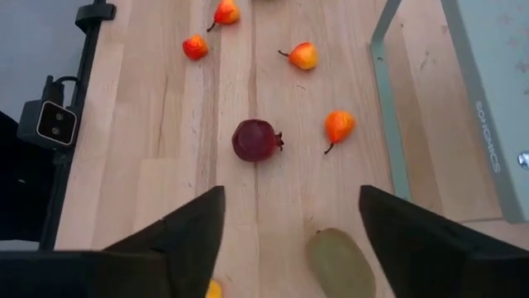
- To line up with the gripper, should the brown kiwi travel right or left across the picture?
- left
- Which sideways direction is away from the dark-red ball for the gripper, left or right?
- right
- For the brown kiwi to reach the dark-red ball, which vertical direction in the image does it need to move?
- up
